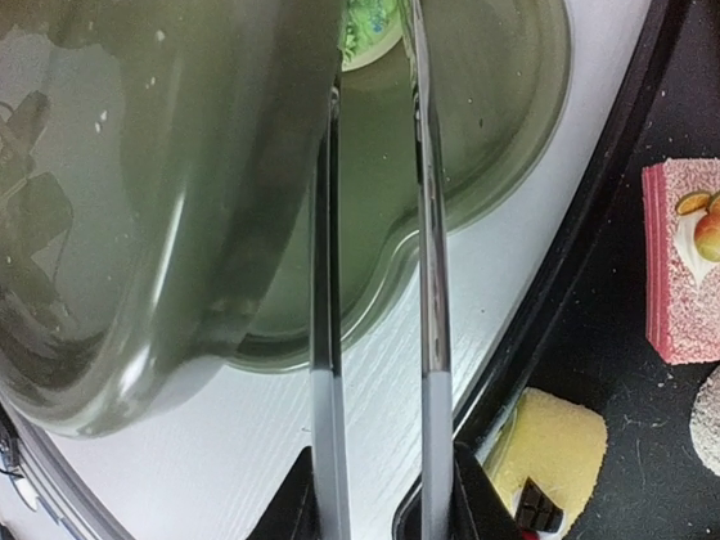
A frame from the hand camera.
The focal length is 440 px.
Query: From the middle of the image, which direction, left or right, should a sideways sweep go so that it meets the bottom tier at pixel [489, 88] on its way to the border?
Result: right
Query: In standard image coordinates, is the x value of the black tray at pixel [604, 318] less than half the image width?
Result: no
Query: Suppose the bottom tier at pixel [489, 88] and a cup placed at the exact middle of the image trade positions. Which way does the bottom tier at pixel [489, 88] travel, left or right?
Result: left
